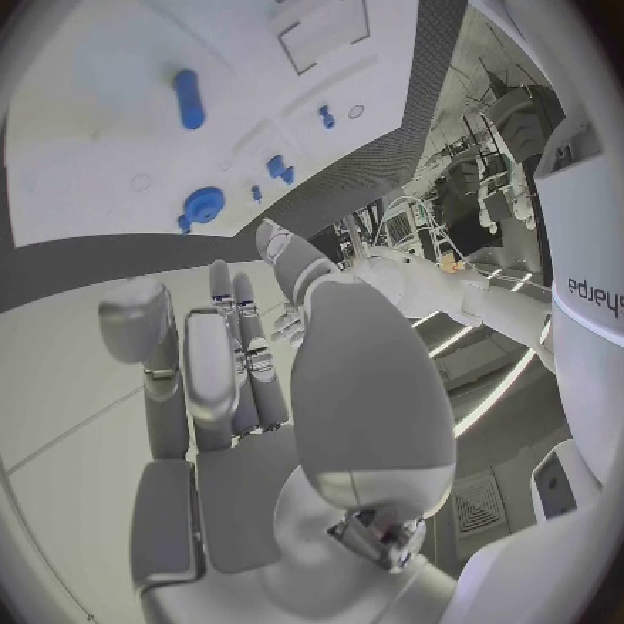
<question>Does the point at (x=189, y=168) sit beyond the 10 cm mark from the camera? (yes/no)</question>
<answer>yes</answer>
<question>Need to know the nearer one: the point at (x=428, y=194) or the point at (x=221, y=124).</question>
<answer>the point at (x=221, y=124)</answer>
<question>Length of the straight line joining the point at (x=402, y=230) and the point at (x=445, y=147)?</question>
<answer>approximately 101.0 cm</answer>
